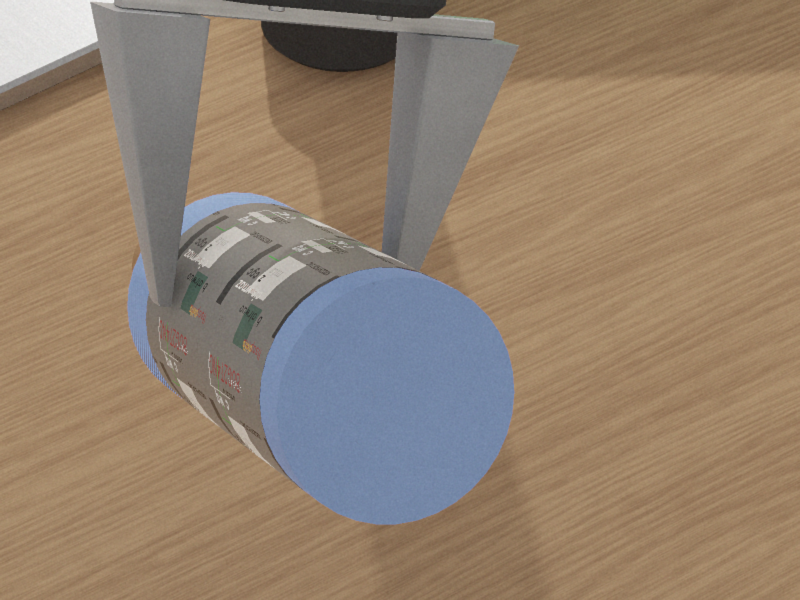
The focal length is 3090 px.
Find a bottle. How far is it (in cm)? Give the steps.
Pixel: (328, 359)
Endpoints: (250, 450), (382, 253)
Apparent size = √((382 − 250)² + (450 − 253)²) = 237 px
Physical size ≈ 6.7 cm
Depth = focal length × physical size ÷ apparent size = 3090 × 6.7 ÷ 237 = 87.4 cm
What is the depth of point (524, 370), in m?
1.134
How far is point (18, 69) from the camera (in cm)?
125.3
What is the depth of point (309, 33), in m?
1.260
